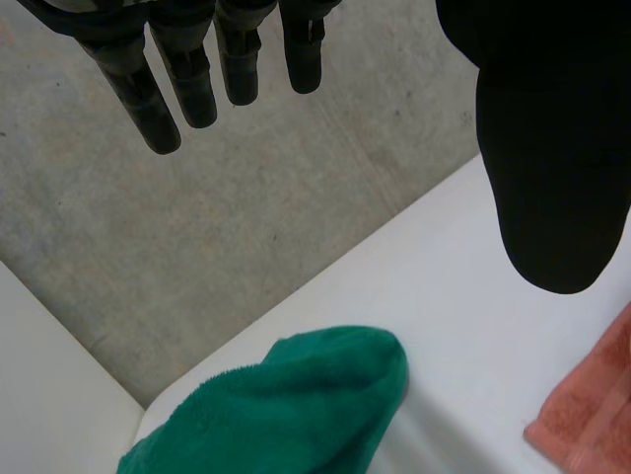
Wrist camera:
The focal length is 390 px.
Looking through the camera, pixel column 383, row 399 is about 11.7 in away.
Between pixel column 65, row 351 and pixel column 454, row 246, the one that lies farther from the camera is pixel column 65, row 351.
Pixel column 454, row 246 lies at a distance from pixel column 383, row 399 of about 9.4 in.
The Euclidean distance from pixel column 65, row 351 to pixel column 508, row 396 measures 23.6 in.
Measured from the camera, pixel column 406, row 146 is 27.8 in away.
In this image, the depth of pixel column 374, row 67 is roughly 26.5 in.
